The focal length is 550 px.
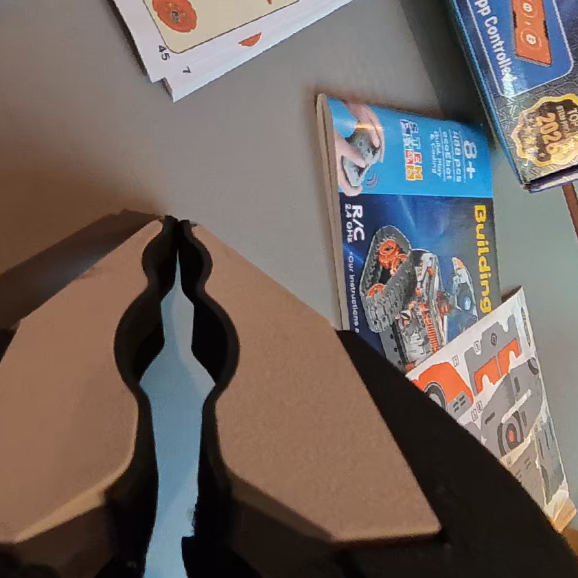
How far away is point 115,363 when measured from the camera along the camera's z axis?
0.281 feet

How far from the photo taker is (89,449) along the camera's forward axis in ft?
0.23

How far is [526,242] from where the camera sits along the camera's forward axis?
13.14 inches

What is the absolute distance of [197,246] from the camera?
0.389ft

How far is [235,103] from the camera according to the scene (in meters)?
0.17

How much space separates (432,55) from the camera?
0.892 feet
